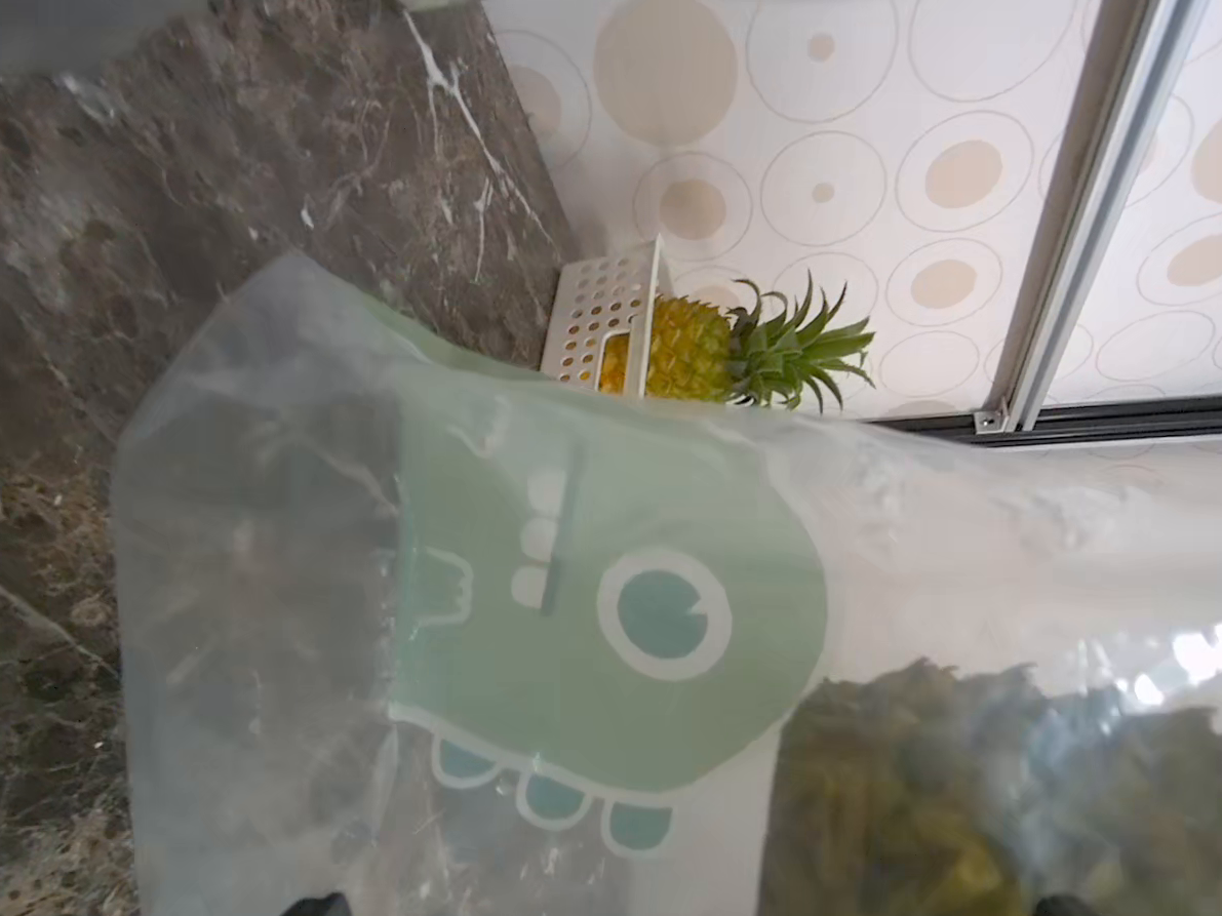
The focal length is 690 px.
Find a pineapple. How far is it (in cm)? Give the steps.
Location: (756, 357)
Endpoints: (651, 331), (865, 349)
Size in the image = √((865 - 651)² + (349 - 331)²) = 215 px
Physical size ≈ 15.4 cm
Depth = focal length · physical size / size in the image = 690 · 15.4 / 215 = 49.4 cm
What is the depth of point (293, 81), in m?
0.262
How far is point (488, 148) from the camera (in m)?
0.422
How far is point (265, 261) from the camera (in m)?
0.245
